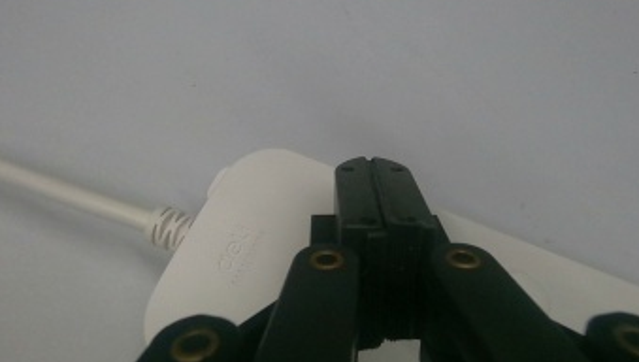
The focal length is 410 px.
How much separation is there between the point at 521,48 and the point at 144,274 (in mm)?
181

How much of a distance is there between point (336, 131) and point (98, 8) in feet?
0.425

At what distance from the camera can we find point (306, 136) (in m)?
0.161

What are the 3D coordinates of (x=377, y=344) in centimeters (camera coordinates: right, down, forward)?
(1.2, 3.3, 8.5)

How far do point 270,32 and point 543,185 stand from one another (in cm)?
13.1

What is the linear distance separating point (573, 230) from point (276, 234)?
10.9 cm

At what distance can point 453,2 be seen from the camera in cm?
19.3

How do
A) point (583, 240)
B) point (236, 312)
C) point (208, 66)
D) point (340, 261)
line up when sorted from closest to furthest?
point (340, 261) < point (236, 312) < point (583, 240) < point (208, 66)

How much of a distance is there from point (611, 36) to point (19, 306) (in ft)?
0.856

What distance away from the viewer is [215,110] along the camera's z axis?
16.6 cm

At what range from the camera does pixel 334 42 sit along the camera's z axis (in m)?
0.182

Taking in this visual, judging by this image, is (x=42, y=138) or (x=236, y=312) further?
(x=42, y=138)

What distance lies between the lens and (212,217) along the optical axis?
0.114m

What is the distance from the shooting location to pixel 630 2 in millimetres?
194

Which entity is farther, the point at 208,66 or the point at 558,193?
the point at 208,66

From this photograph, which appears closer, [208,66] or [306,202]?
[306,202]

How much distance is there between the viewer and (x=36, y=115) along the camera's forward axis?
0.164 m

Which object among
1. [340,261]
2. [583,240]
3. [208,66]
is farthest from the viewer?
[208,66]

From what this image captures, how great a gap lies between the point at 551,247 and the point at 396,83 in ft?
0.283

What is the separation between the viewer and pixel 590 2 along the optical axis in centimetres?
19.4

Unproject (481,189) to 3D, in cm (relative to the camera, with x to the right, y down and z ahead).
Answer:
(6.1, 0.3, 15.3)

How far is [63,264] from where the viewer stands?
13.8 cm

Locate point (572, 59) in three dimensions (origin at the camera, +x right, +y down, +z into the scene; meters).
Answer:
(0.113, -0.054, 0.179)
